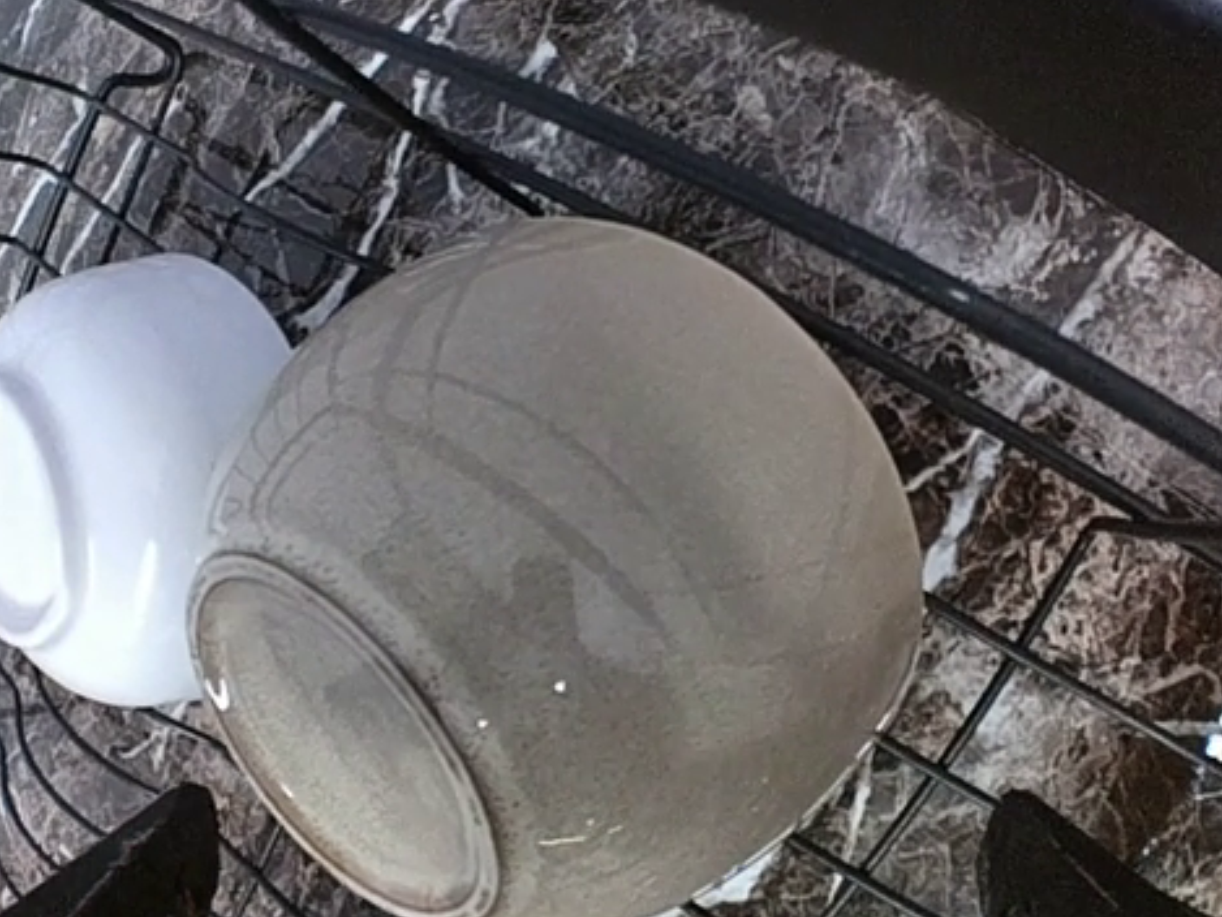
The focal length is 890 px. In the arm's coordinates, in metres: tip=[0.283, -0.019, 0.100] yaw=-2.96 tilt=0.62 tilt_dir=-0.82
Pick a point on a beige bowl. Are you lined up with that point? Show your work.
Beige bowl: pixel (561, 597)
Going straight down, the gripper lands at: (601, 855)
Offset right in the image: about -0.002 m
Offset up in the image: about 0.031 m
Image right, in the arm's axes = (cos(yaw), sin(yaw)) = (cos(-2.96), sin(-2.96)) = (-0.984, -0.181)
Image up, in the arm's axes = (-sin(yaw), cos(yaw)) = (0.181, -0.984)
Move = offset right * image right + offset up * image up = -0.002 * (-0.984, -0.181) + 0.031 * (0.181, -0.984) = (0.008, -0.030) m
Target = tip + move = (0.283, -0.019) + (0.008, -0.030) = (0.291, -0.049) m
Distance to move = sqrt(0.008^2 + (-0.030)^2) = 0.031 m
Lined up (within 0.02 m)? 0.031 >= 0.02, so no
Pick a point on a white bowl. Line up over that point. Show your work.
White bowl: pixel (92, 420)
Going straight down, the gripper lands at: (601, 855)
Offset right in the image: about -0.108 m
Offset up in the image: about 0.053 m
Image right, in the arm's axes = (cos(yaw), sin(yaw)) = (cos(-2.96), sin(-2.96)) = (-0.984, -0.181)
Image up, in the arm's axes = (-sin(yaw), cos(yaw)) = (0.181, -0.984)
Move = offset right * image right + offset up * image up = -0.108 * (-0.984, -0.181) + 0.053 * (0.181, -0.984) = (0.116, -0.033) m
Target = tip + move = (0.283, -0.019) + (0.116, -0.033) = (0.399, -0.052) m
Distance to move = sqrt(0.116^2 + (-0.033)^2) = 0.121 m
Lined up before moving (within 0.02 m)? 0.121 >= 0.02, so no
